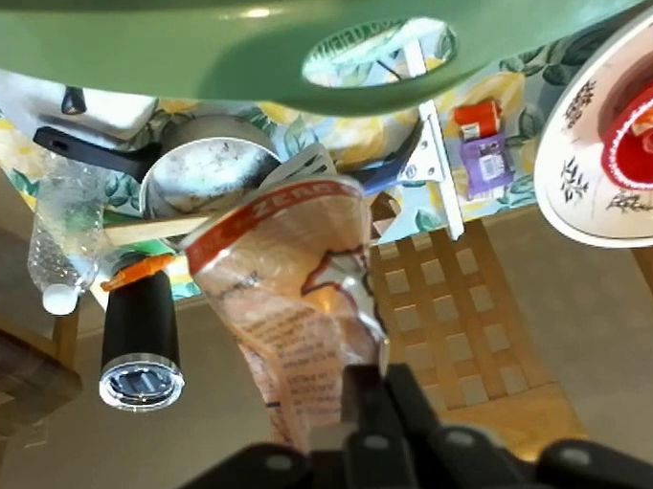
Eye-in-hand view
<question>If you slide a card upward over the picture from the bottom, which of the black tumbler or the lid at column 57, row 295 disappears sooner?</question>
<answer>the black tumbler</answer>
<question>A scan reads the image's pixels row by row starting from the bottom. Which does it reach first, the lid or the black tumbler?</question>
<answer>the black tumbler</answer>
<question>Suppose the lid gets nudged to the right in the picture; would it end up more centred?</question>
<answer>yes</answer>
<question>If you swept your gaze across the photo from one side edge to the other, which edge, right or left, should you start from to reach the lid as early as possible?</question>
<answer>left</answer>
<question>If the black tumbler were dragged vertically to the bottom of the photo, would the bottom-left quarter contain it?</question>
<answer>yes</answer>
